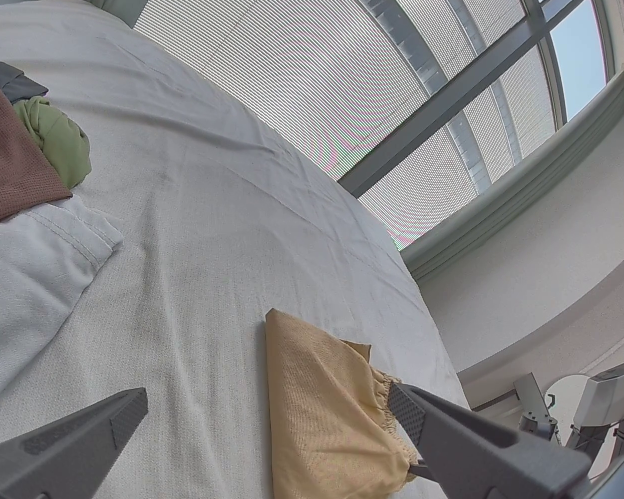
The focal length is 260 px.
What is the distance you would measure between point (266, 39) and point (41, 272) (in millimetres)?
1195

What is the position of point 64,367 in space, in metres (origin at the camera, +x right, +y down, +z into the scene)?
(-0.172, 0.084, 0.121)

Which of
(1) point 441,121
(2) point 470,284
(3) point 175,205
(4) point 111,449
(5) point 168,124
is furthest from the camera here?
(2) point 470,284

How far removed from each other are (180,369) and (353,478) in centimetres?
20.9

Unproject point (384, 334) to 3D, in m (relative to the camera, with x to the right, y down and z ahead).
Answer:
(0.174, 0.197, 0.596)

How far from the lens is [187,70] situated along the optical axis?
748mm

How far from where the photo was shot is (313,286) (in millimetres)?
470

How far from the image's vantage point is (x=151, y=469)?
12.7cm

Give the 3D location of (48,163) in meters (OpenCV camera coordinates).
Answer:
(-0.232, -0.083, 0.154)

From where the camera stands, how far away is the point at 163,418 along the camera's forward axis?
0.521 ft

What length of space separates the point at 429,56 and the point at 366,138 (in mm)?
558

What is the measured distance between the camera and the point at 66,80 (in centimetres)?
25.4

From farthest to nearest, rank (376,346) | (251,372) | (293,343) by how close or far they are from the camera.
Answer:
(376,346)
(293,343)
(251,372)

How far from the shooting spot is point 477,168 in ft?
5.18

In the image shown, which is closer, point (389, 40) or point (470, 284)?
point (389, 40)

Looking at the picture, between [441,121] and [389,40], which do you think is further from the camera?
[441,121]

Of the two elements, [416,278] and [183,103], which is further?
[416,278]

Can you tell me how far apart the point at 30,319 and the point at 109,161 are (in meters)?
0.23

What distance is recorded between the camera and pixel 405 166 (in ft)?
4.83

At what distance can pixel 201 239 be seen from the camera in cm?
31.5

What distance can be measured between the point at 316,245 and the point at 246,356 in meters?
0.36

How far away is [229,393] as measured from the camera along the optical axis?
0.727 feet

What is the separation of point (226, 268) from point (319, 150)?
1184 millimetres
